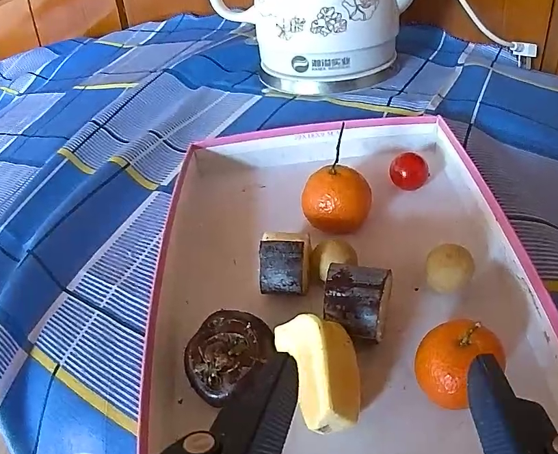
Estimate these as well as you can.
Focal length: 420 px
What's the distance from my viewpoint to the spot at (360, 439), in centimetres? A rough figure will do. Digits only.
16
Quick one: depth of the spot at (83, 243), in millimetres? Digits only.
279
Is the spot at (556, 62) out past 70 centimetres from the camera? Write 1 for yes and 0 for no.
0
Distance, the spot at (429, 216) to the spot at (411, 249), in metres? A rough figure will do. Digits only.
0.03
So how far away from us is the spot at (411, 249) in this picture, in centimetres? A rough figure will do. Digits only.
23
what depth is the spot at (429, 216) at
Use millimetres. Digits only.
250
